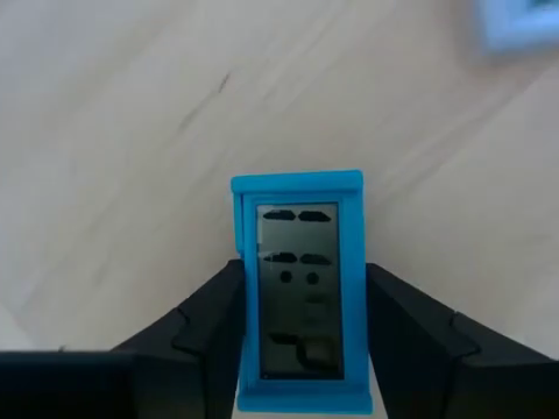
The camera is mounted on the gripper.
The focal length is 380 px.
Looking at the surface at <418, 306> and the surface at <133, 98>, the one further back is the surface at <133, 98>.
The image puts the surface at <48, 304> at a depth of 12.5 centimetres.
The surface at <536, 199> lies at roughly 12.8 centimetres from the camera.
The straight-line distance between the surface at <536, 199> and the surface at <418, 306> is 8.0 centimetres.
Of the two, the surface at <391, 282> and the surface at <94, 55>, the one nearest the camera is the surface at <391, 282>.
